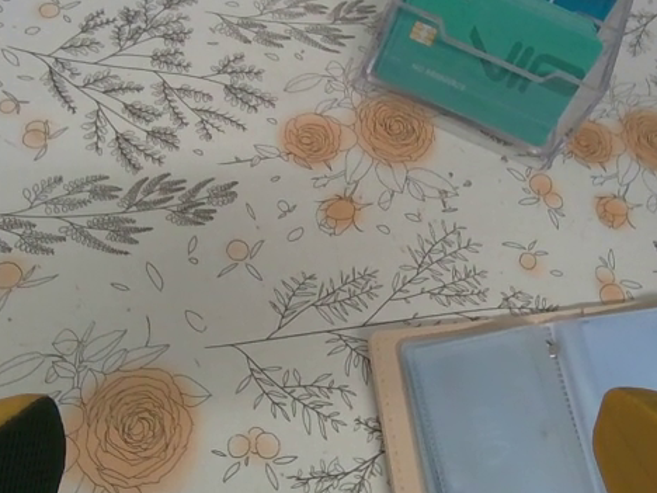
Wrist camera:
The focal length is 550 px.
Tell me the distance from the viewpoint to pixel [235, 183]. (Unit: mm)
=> 242 mm
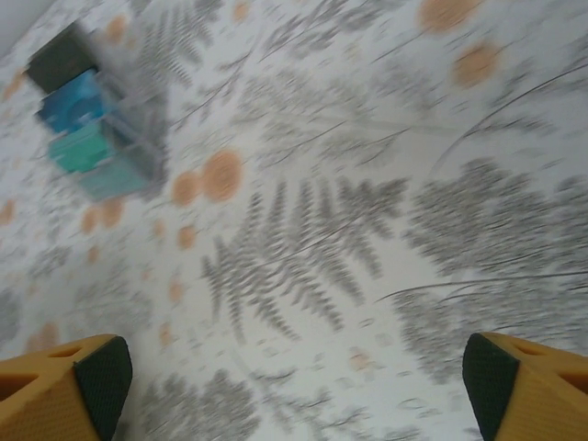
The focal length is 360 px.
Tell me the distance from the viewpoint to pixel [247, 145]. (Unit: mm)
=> 258 mm
